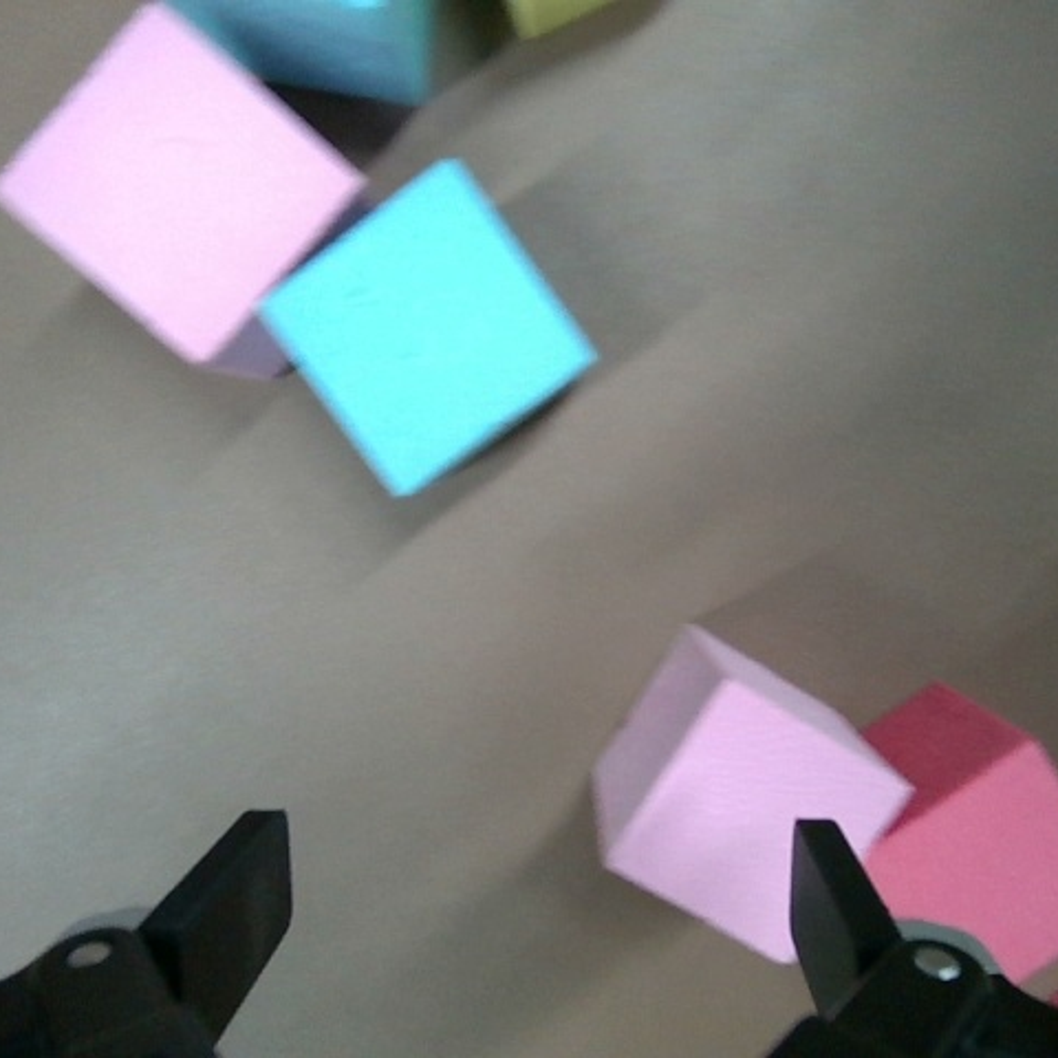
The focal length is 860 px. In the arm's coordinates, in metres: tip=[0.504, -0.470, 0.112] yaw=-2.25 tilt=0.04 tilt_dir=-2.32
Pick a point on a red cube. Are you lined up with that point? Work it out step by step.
Red cube: pixel (986, 849)
Where the gripper would land: (549, 694)
Error right in the image ≈ 0.118 m
Error up in the image ≈ -0.030 m
Image right, in the arm's axes = (cos(yaw), sin(yaw)) = (cos(-2.25), sin(-2.25)) = (-0.628, -0.778)
Image up, in the arm's axes = (-sin(yaw), cos(yaw)) = (0.778, -0.628)
Move = error right · image right + error up · image up = 0.118 · (-0.628, -0.778) + (-0.030) · (0.778, -0.628) = (-0.097, -0.073) m
Target = tip + move = (0.504, -0.470) + (-0.097, -0.073) = (0.407, -0.543) m
Length of the move = √((-0.097)² + (-0.073)²) = 0.121 m
Lined up (within 0.02 m)? 0.121 ≥ 0.02, so no
